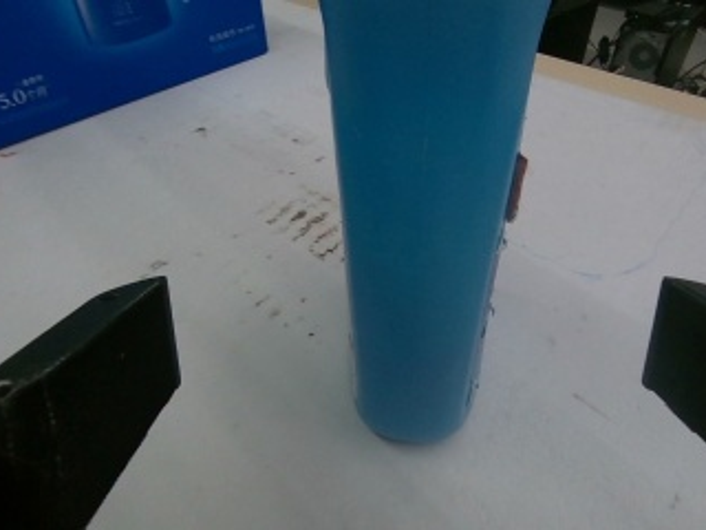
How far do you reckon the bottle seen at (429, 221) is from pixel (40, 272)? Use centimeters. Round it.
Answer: 23cm.
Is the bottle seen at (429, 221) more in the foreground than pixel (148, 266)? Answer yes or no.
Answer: Yes.
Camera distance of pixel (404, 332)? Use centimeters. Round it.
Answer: 13cm.
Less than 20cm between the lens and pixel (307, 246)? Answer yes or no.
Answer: No.
